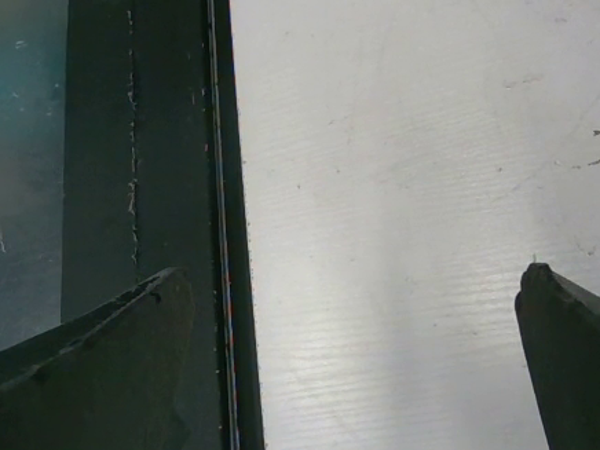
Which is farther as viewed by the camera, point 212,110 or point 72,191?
point 72,191

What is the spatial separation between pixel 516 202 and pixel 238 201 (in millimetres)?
190

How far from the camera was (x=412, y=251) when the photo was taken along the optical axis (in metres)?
0.366

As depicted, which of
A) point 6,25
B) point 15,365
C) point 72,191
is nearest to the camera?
point 15,365

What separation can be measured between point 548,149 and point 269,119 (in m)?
0.191

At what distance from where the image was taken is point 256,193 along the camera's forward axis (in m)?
0.416

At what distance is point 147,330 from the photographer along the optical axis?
0.402 ft

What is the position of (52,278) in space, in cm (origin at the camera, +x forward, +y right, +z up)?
(47.2, -18.6, -4.0)

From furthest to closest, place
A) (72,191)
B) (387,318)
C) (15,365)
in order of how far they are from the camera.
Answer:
1. (72,191)
2. (387,318)
3. (15,365)

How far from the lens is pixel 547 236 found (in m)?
0.336

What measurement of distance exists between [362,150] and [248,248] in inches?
4.04

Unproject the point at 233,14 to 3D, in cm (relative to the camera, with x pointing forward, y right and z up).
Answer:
(45.5, -5.0, 16.0)

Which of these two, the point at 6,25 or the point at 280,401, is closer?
the point at 280,401

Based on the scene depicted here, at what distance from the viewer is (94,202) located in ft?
1.542

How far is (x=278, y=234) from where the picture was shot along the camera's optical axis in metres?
0.404

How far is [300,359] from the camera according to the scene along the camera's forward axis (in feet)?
1.251

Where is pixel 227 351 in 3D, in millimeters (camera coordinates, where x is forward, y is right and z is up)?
(405, -47, -84)

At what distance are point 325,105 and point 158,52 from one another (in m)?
0.153

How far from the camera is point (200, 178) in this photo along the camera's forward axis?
0.437m

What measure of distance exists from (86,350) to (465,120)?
1.040 ft

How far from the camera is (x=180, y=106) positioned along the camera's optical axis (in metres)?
0.457

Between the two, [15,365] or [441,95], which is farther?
[441,95]

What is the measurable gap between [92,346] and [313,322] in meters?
0.290
